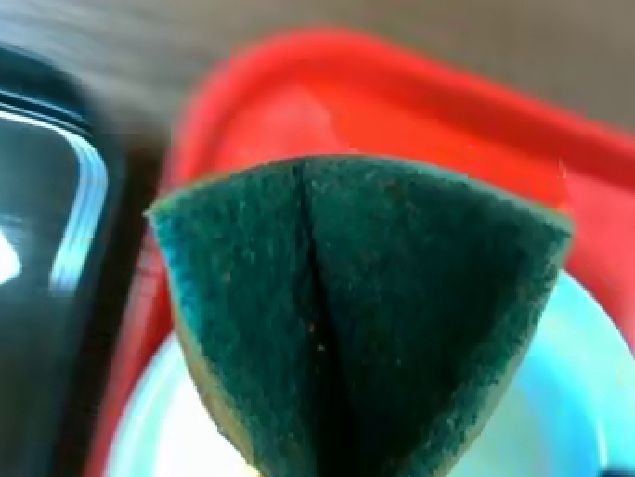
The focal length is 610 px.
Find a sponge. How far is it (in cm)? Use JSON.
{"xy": [362, 268], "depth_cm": 7.8}
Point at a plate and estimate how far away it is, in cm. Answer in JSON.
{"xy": [569, 429], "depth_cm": 22.6}
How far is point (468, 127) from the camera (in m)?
0.214
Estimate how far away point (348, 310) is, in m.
0.077
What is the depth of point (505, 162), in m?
0.221
